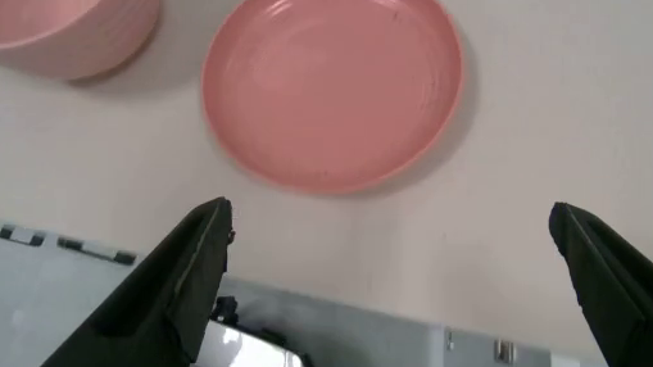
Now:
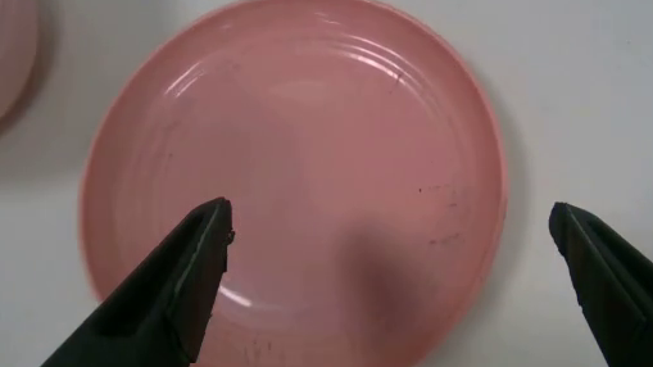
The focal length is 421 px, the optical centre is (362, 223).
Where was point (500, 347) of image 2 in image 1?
[468, 176]
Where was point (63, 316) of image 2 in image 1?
[174, 178]
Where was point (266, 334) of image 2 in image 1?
[315, 179]
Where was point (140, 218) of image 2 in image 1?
[222, 116]
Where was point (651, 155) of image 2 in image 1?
[559, 61]
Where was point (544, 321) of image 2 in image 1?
[495, 160]
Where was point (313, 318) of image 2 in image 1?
[345, 168]
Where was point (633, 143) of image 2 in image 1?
[548, 54]
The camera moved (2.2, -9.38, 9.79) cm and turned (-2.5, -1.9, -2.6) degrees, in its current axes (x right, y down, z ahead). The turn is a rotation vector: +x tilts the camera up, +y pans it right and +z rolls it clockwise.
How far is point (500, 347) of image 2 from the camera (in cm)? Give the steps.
Same point in image 1: (468, 176)
Lens distortion: small
With the camera's turn undone = (468, 176) rotated by (2.5, 1.9, 2.6) degrees = (486, 162)
Parallax in y = 162 − 347 = -185 px
Pixels from centre = 162 − 223 = -61 px
Depth = (focal length × move down − pixels from centre × move ahead) / parallax = (421 × (-9.38) − (-61) × 9.79) / (-185) = (-3948.98 − (-597.19)) / (-185) = -3351.79 / (-185) = 18.1 cm
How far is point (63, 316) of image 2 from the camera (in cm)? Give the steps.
Same point in image 1: (174, 178)
Lens distortion: small
With the camera's turn undone = (174, 178) rotated by (2.5, 1.9, 2.6) degrees = (192, 152)
Parallax in y = 152 − 316 = -164 px
Pixels from centre = 152 − 223 = -71 px
Depth = (focal length × move down − pixels from centre × move ahead) / parallax = (421 × (-9.38) − (-71) × 9.79) / (-164) = (-3948.98 − (-695.09)) / (-164) = -3253.89 / (-164) = 19.8 cm
